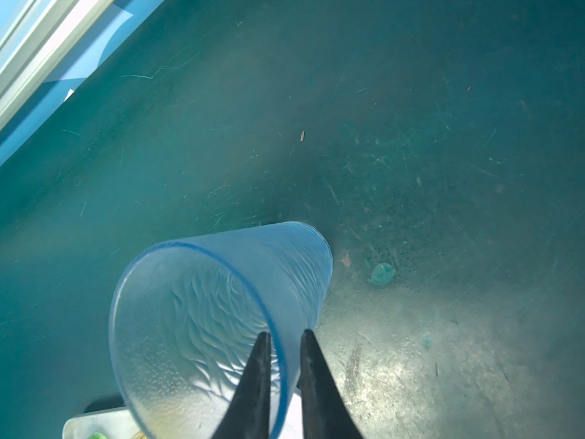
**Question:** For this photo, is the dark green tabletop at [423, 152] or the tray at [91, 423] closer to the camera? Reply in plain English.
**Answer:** The dark green tabletop is the nearer one.

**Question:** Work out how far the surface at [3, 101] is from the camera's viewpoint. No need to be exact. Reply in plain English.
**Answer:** Somewhere near 239 millimeters.

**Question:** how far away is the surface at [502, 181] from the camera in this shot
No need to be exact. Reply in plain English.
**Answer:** 174 millimeters or so.

